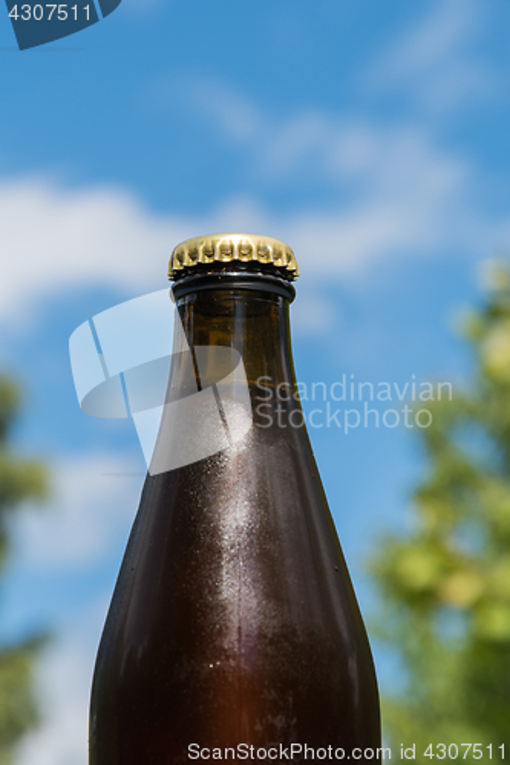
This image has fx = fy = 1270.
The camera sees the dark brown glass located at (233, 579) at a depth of 27.1 centimeters.
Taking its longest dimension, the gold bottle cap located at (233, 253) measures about 2.8 centimeters.
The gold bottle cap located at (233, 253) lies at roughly 28.7 centimeters from the camera.
